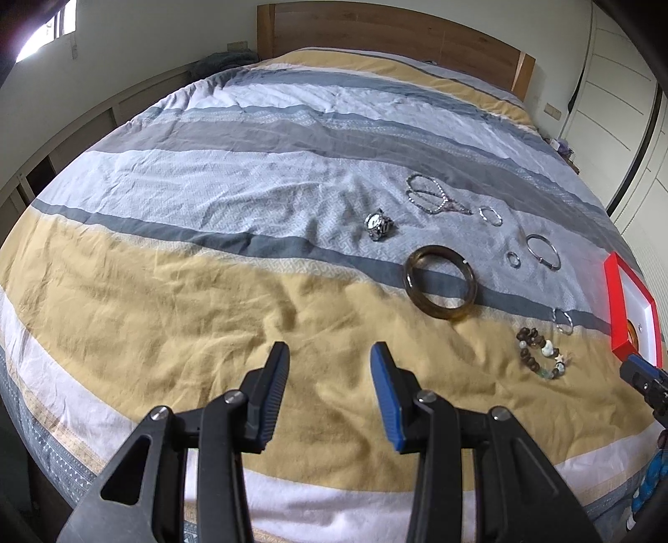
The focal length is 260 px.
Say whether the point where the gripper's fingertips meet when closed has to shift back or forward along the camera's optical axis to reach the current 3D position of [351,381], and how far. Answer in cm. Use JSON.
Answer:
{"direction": "forward", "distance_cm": 3.8}

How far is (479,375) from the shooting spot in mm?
168

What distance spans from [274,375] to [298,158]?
12.62 inches

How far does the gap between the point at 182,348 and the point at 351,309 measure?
13.8cm

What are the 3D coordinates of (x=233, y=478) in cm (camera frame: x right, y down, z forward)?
(-2.3, 4.7, 4.4)

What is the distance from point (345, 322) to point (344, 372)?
0.040m

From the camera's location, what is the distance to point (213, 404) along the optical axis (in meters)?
0.069

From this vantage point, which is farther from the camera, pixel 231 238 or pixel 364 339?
pixel 231 238

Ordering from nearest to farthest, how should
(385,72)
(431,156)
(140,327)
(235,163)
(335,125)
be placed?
(140,327) → (235,163) → (431,156) → (335,125) → (385,72)

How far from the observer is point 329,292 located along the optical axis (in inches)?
8.29

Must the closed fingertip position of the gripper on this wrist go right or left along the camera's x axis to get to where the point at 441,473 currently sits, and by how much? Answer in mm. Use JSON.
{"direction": "right", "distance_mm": 27}

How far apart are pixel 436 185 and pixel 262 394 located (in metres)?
0.347

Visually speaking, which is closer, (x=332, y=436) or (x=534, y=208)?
(x=332, y=436)

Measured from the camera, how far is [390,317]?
197 mm

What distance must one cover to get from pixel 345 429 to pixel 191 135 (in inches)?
21.47

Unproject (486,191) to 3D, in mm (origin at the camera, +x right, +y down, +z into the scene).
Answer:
(252, -145, 340)

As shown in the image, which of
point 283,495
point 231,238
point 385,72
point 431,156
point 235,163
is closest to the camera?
point 283,495

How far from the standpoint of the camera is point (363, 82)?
778mm

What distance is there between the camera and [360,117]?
1.585 feet

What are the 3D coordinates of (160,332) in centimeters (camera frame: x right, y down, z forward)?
(-14.1, 4.3, 17.6)

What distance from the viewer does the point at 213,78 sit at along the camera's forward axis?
0.730m

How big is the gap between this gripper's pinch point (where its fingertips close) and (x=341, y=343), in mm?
56

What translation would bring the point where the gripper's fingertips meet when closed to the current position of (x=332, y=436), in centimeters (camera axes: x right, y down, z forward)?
(0.2, 6.6, 1.4)

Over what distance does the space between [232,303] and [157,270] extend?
93 mm

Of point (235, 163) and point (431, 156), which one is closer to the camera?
point (235, 163)

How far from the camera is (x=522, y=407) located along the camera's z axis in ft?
0.496

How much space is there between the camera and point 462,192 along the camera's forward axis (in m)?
0.324
